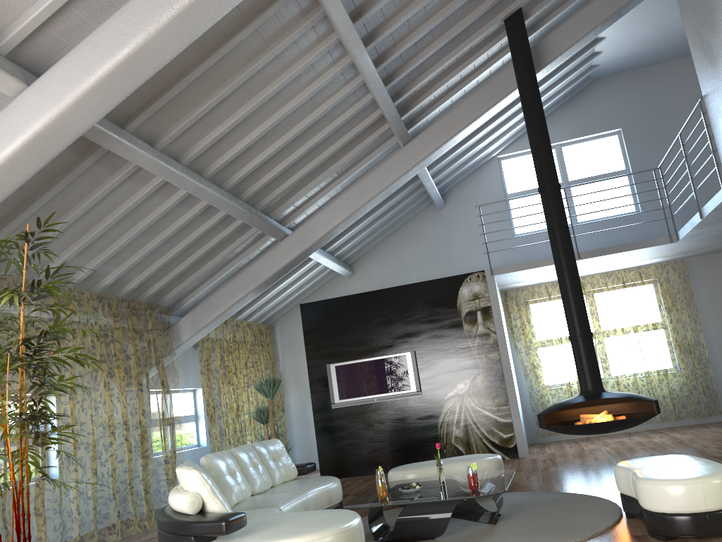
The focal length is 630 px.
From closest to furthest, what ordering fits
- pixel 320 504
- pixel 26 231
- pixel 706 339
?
pixel 26 231, pixel 320 504, pixel 706 339

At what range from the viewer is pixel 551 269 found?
29.6ft

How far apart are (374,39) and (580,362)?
3.82 metres

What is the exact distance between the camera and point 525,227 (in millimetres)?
10659

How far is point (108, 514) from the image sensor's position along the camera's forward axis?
32.2ft

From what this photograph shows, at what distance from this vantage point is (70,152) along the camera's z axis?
5.00 m

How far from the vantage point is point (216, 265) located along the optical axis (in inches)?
325

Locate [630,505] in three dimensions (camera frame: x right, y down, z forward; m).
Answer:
(1.82, 1.58, 4.22)

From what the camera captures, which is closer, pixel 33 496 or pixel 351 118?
pixel 351 118

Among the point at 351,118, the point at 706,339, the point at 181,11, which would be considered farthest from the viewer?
the point at 706,339

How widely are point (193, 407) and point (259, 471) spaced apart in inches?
201

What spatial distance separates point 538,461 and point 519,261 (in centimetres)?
373

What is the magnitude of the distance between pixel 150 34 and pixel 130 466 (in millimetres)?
11605

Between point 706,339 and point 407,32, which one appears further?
point 706,339

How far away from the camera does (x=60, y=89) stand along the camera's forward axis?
383 cm

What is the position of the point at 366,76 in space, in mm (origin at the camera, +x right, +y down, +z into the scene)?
(58, -1888, 6076)

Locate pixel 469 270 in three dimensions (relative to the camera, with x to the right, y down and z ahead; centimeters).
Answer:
(185, -1, 1066)

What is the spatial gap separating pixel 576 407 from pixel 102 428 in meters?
7.49

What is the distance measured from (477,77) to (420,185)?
98.2 inches

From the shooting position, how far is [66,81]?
3.83 metres

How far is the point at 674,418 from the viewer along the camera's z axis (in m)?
14.0

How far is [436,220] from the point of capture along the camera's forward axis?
11.0m

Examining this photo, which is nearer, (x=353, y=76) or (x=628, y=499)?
(x=628, y=499)
